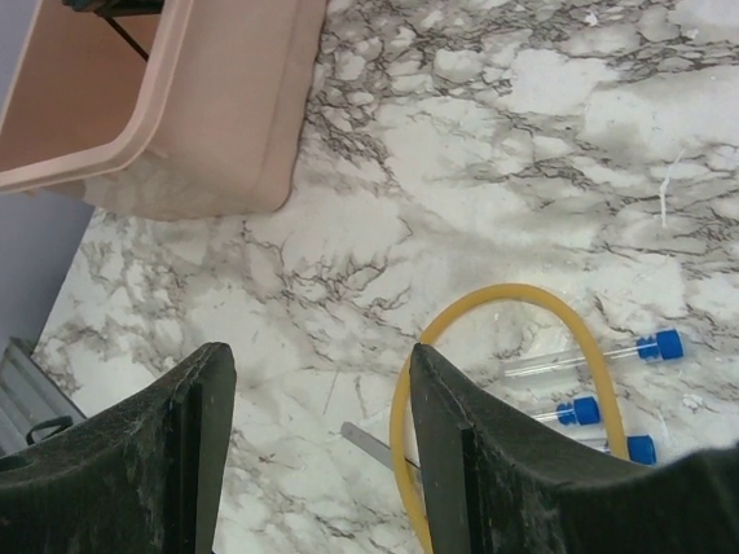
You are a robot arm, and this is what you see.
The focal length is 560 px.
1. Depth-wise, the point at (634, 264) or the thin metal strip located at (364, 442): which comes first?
point at (634, 264)
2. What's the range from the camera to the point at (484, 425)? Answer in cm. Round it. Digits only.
9
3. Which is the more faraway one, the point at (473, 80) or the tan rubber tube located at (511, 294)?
point at (473, 80)
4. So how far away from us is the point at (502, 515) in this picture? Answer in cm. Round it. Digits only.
6
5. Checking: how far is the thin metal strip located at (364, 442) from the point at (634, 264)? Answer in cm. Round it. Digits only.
18
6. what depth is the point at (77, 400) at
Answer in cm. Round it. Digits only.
52
